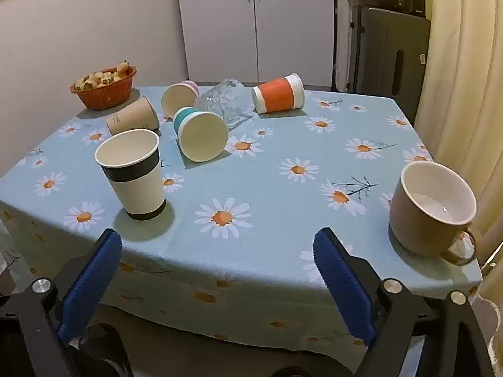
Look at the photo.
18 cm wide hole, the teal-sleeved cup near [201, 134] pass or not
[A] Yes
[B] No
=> A
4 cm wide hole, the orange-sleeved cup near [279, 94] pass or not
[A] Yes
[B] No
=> B
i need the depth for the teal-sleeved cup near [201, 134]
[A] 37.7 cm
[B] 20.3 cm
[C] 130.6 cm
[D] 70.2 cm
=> A
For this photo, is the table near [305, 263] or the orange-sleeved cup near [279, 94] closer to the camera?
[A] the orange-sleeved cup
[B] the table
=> B
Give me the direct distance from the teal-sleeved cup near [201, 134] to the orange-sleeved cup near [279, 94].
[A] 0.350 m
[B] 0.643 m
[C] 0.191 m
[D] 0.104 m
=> C
